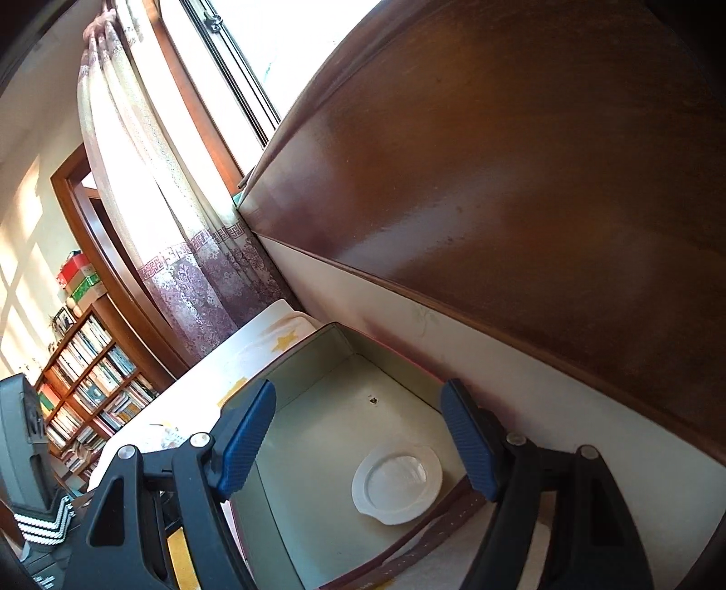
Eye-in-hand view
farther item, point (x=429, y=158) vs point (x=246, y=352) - Point (x=246, y=352).
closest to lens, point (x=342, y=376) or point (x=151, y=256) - Point (x=342, y=376).
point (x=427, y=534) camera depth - 4.1 inches.
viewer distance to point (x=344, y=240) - 6.8 inches.
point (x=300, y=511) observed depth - 7.4 inches.
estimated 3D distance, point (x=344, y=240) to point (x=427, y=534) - 7.0 inches.
